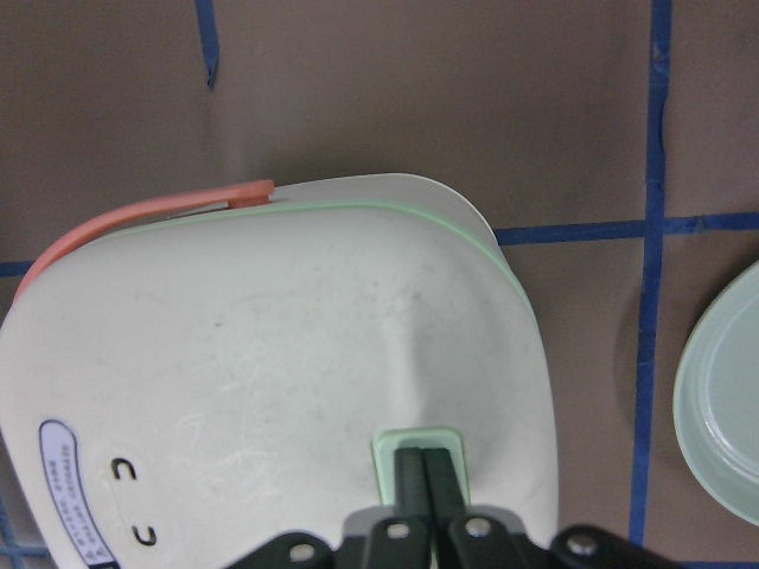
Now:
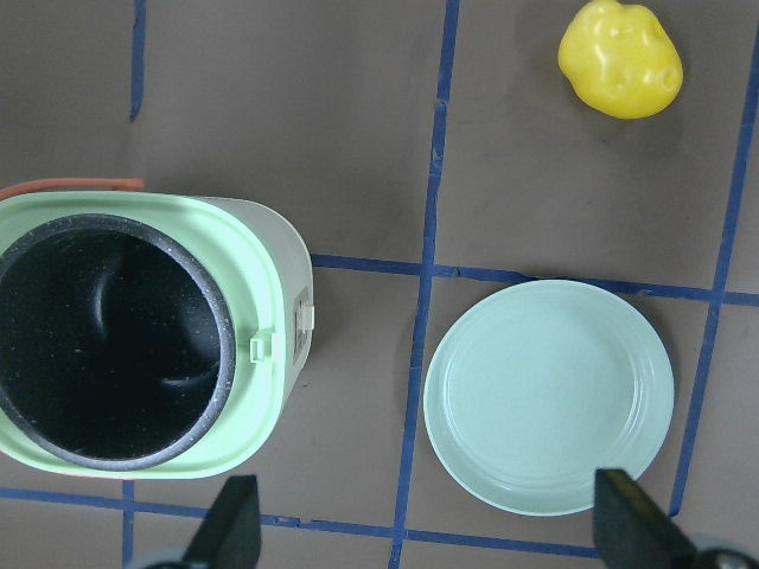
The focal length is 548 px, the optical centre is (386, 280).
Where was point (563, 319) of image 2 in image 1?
out of view
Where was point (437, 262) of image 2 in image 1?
[669, 214]
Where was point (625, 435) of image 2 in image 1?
out of view
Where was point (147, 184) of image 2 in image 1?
[247, 170]
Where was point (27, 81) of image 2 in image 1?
[68, 58]
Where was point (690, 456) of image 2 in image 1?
out of view
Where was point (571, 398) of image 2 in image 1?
out of view
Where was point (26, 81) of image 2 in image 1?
[67, 58]
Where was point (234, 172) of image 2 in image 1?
[360, 133]
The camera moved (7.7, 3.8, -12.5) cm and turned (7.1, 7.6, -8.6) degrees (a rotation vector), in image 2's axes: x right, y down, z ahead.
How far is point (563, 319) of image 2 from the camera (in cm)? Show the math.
In image 1: out of view, so can't triangulate
Estimated depth ≈ 44.7 cm
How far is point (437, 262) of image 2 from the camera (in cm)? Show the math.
In image 1: (669, 214)
Lens distortion: small
With the camera's turn undone = (669, 214) rotated by (-7.1, -7.6, 8.6) degrees = (583, 319)
Disparity in x = 583 − 437 = 146 px
Pixels from centre = 583 − 386 = 197 px
Depth = (focal length × move right − pixels from centre × move ahead) / disparity = (548 × 7.7 − 197 × (-12.5)) / 146 = (4219.6 − (-2462.5)) / 146 = 6682.1 / 146 = 45.8 cm
